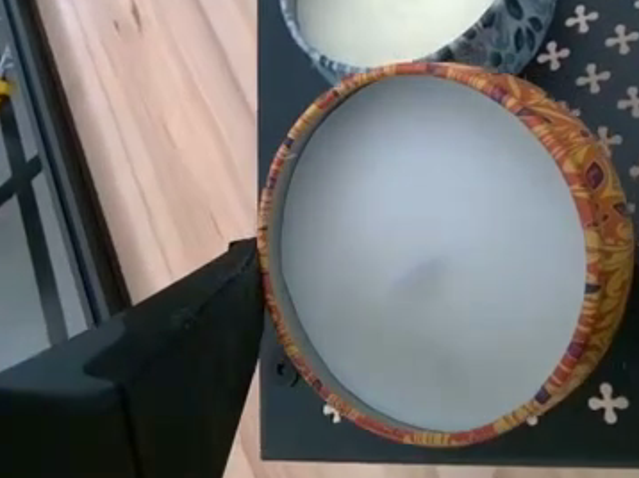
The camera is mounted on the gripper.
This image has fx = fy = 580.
> Which side should I shove the candle tin at column 575, row 150 from, right or left, so it slides out of the frame across the more distant side edge?
right
> If the candle tin at column 575, row 150 were slid straight up to the top edge of the photo, would it still be in the right half?
yes
> If the frame stays fixed, which way must the picture move to put the gold-red patterned cup candle in the centre, right or left?
left
> Sweeping your eyes across from the right edge, would the gold-red patterned cup candle be seen before or after the midpoint?
before
